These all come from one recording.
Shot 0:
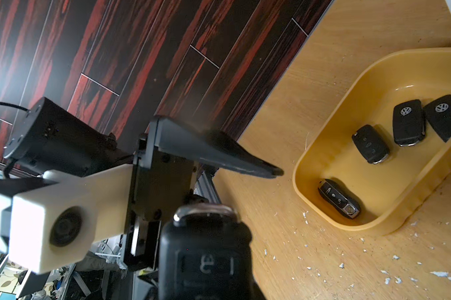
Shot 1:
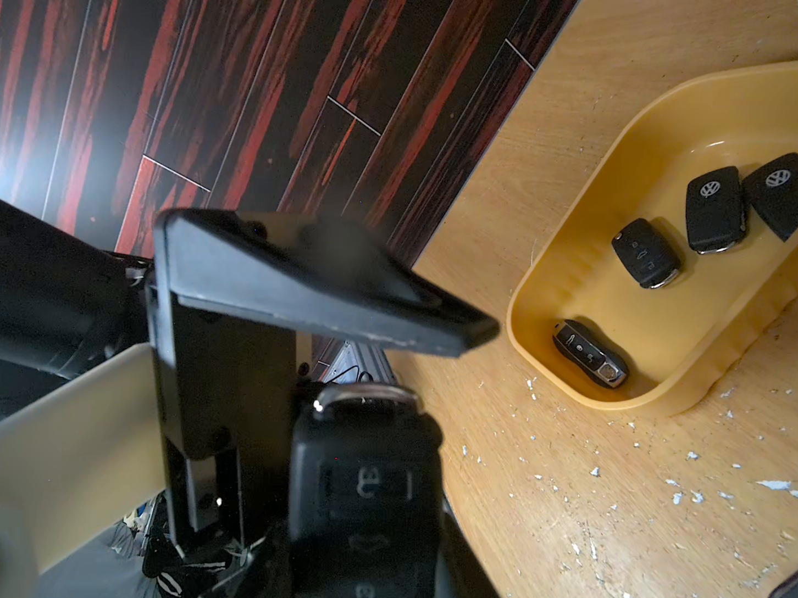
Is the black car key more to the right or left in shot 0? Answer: right
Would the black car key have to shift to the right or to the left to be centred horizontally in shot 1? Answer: left
